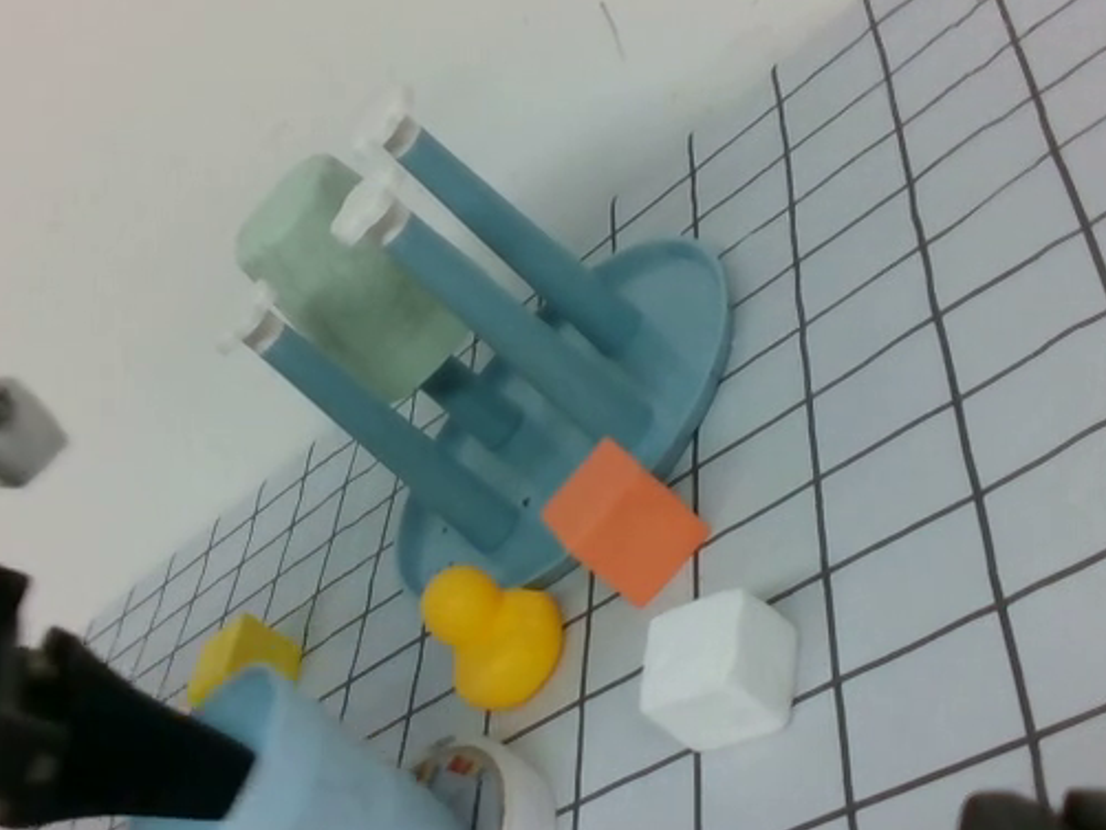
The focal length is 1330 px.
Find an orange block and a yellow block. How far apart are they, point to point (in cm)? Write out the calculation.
Orange block: at (613, 514), depth ~ 38.4 cm
Yellow block: at (245, 641), depth ~ 55.0 cm
Difference across the image ~ 14.8 cm
Depth difference = 55.0 - 38.4 = 16.6 cm
Distance = sqrt(difference across the image**2 + depth difference**2) = sqrt(14.8**2 + 16.6**2) = 22.2 cm
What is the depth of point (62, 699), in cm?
33.0
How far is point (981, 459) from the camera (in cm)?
33.3
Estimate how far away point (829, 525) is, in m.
0.360
